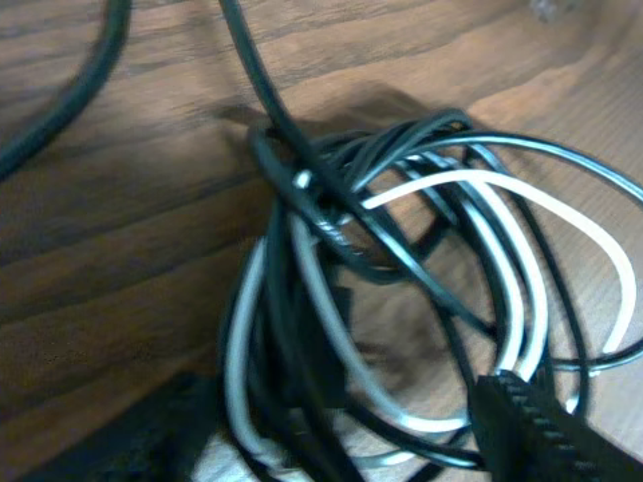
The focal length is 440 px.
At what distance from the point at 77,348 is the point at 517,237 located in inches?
4.90

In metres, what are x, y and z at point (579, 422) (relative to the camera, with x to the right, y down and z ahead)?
(0.042, 0.030, 0.068)

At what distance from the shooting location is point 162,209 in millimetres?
110

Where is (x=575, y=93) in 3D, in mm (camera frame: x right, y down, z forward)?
(126, -74, 208)

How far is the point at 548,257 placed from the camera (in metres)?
0.166

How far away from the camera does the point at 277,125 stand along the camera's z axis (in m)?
0.119

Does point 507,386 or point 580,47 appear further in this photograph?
point 580,47

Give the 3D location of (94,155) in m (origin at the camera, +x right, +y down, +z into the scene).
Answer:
(-0.053, -0.020, 0.104)

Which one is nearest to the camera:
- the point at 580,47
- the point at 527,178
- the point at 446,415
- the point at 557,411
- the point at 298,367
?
the point at 557,411

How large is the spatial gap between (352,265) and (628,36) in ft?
0.835

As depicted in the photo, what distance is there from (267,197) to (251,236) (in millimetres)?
12

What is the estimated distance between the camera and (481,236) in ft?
0.448

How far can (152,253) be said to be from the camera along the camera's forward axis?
0.107m

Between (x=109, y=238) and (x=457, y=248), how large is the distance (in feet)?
0.365

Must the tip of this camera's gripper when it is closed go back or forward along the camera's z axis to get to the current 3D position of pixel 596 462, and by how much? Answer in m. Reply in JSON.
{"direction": "back", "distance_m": 0.037}

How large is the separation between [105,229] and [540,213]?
16.4cm

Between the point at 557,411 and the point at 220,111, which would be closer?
the point at 557,411

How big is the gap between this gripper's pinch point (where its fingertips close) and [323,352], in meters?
0.011

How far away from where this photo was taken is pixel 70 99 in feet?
0.339

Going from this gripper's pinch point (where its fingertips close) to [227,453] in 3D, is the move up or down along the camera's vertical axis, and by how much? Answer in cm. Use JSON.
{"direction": "down", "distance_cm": 1.9}

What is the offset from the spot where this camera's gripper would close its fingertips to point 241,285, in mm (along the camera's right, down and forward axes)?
(-23, -24, 6)

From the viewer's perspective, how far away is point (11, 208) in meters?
0.095

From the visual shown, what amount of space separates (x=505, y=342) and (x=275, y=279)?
0.075m

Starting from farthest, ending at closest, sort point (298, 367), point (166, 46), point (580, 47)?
point (580, 47)
point (166, 46)
point (298, 367)

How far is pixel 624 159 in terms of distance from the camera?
222mm

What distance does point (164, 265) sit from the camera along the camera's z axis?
0.108 m

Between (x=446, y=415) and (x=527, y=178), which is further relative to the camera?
(x=527, y=178)
